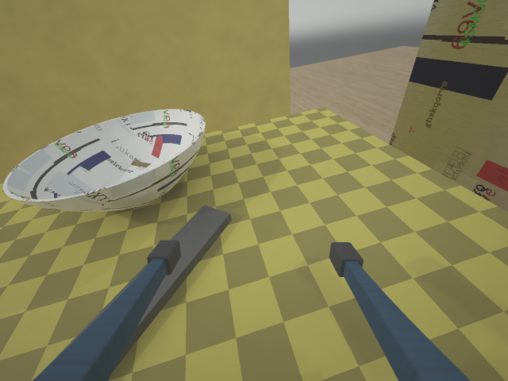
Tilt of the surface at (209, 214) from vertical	90°
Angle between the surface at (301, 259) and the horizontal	0°
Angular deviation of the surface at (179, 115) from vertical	23°
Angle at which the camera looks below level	39°
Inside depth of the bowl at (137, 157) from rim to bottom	5.7 centimeters
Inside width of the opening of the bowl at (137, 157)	20.1 centimeters
